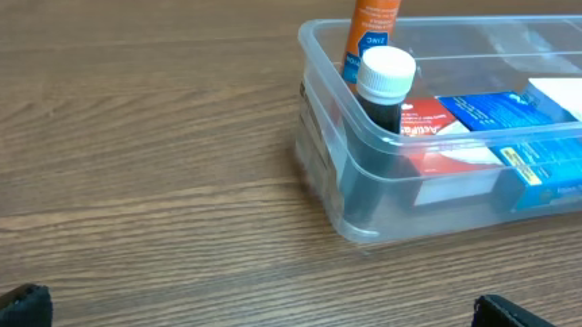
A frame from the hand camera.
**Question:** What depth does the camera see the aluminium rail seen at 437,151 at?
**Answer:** There isn't an aluminium rail in this view.

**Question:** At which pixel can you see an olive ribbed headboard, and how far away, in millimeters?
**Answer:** I can't spot any olive ribbed headboard.

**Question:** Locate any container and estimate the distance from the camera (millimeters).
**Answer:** 367,203, 263 millimetres

